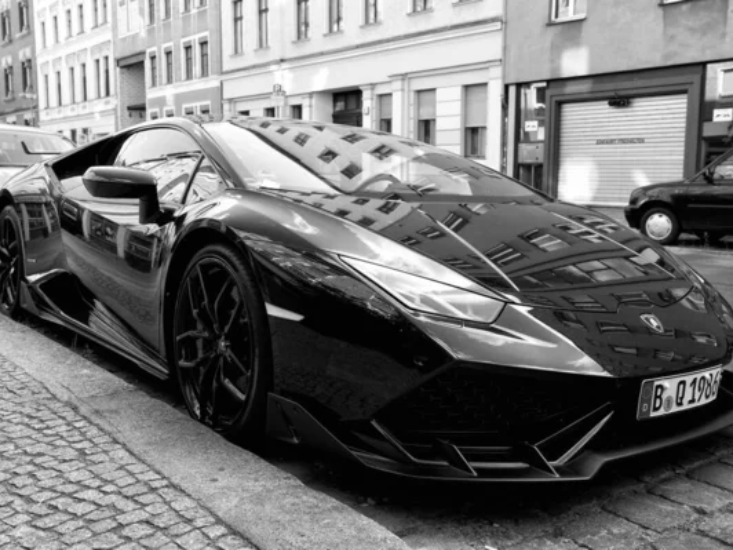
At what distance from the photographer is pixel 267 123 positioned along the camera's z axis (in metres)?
3.59

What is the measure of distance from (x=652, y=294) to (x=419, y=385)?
91 cm

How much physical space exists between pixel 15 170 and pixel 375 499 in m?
6.45

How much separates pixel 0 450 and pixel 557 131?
18.4 metres

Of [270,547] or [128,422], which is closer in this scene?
[270,547]

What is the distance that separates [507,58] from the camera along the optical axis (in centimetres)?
2011

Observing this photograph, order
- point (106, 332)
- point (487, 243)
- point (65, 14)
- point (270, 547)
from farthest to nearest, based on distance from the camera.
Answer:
point (65, 14), point (106, 332), point (487, 243), point (270, 547)

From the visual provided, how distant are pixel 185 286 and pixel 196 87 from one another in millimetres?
32082

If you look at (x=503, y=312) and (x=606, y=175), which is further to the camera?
(x=606, y=175)

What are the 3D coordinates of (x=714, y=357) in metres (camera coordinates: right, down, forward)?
(1.09, 0.26, 2.50)

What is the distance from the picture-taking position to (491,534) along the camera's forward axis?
2207 millimetres

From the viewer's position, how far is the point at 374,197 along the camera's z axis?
2967 millimetres

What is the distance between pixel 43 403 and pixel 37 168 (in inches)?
86.2

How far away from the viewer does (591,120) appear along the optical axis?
18.9 m

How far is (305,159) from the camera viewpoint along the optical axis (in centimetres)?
324

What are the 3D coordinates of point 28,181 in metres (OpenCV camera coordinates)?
(-2.06, -0.57, 4.93)

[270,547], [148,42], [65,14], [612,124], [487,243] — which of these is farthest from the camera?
[65,14]

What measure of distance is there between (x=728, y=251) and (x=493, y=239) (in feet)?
30.0

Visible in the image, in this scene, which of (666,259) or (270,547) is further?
(666,259)

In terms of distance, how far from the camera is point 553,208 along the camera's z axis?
10.7 feet

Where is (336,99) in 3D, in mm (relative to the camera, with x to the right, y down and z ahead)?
(-971, -5750, 26411)

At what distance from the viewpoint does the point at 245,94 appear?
30.2 m

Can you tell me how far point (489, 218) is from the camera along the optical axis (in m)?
2.91
